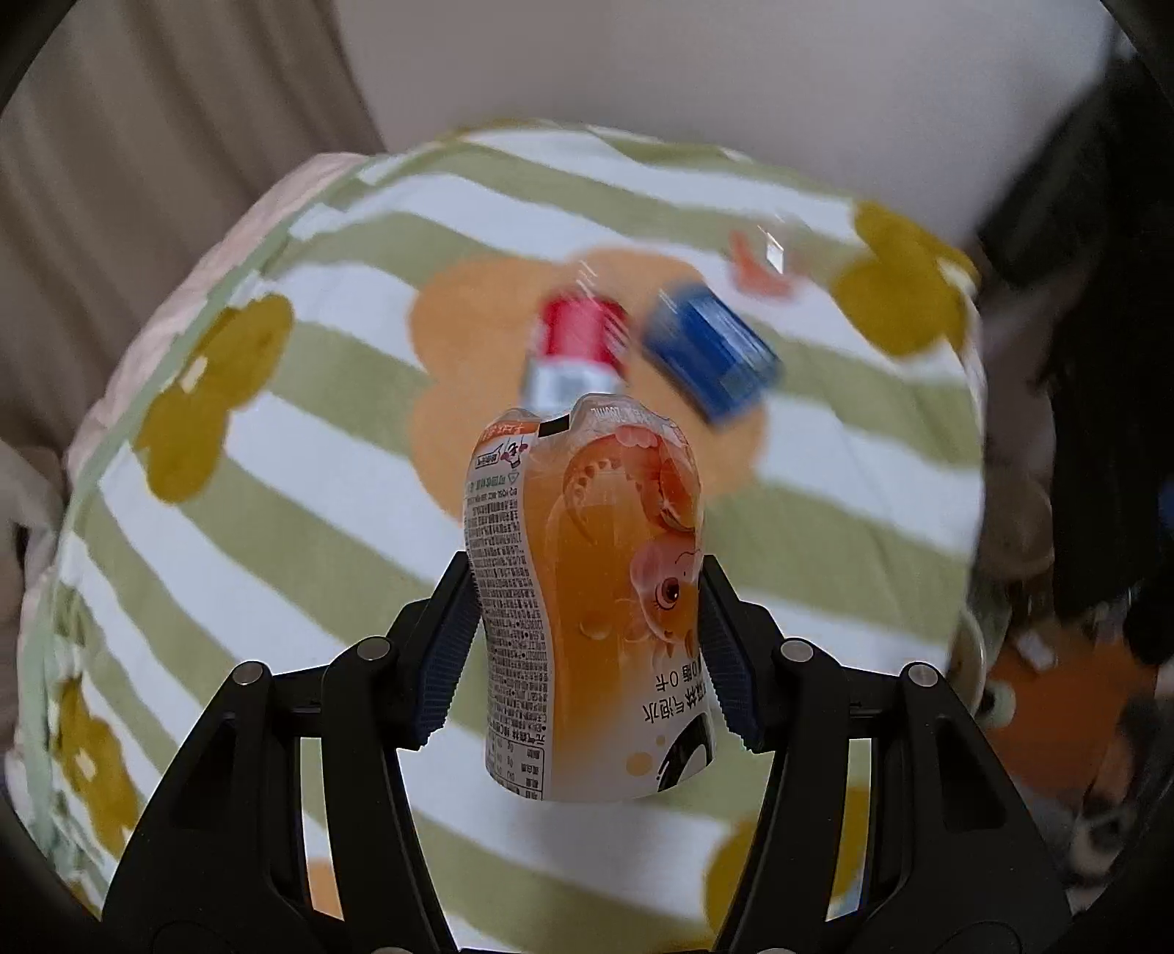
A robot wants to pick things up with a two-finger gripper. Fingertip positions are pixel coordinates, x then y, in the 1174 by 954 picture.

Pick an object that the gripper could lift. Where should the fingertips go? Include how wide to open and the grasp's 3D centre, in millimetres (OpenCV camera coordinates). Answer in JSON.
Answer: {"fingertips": [[718, 249], [806, 276]], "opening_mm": 77, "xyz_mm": [146, -156, 329]}

